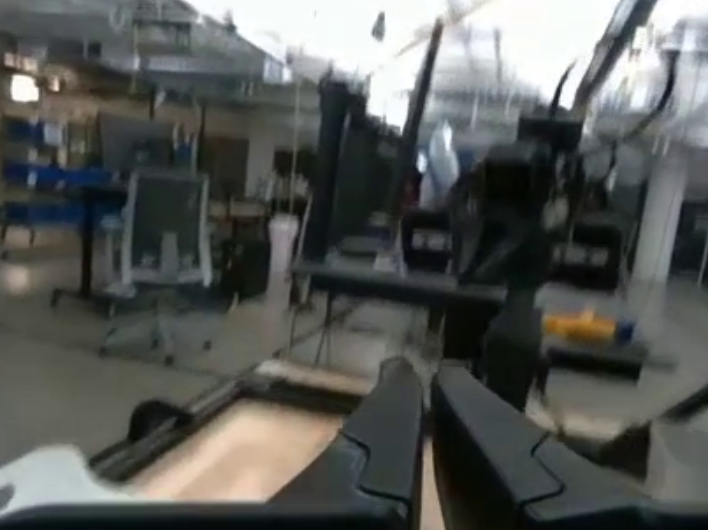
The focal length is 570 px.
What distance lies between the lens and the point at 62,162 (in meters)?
5.455

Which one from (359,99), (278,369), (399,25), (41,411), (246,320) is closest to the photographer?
(278,369)

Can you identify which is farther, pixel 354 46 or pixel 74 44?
pixel 74 44

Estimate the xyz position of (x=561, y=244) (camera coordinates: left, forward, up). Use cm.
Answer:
(-16.4, 44.4, 1.6)

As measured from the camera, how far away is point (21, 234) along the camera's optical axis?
558.7 centimetres

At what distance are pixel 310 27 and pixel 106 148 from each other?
167.1 centimetres

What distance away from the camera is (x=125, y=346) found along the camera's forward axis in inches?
145.86

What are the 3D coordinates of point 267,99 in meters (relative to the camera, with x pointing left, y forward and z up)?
(0.765, 5.175, 1.480)

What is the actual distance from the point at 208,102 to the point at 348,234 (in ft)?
14.056

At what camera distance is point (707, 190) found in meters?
4.179

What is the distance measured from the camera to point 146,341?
382.5 centimetres

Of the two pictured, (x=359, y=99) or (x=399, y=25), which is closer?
(x=359, y=99)

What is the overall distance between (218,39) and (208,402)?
5026 mm

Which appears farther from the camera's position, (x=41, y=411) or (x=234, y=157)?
(x=234, y=157)

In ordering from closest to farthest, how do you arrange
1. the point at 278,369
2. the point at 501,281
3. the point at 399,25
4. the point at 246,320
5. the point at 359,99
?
1. the point at 501,281
2. the point at 278,369
3. the point at 359,99
4. the point at 399,25
5. the point at 246,320

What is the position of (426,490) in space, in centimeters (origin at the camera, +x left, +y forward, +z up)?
(-7.6, 58.7, -23.8)

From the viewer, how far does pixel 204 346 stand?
152.73 inches

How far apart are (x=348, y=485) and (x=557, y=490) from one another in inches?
0.88

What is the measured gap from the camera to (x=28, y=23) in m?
5.372

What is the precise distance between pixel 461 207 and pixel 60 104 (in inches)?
230.65

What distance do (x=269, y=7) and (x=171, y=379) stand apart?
2.671m

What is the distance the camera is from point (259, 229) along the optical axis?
209.97 inches

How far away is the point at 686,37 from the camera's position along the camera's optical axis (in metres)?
4.136
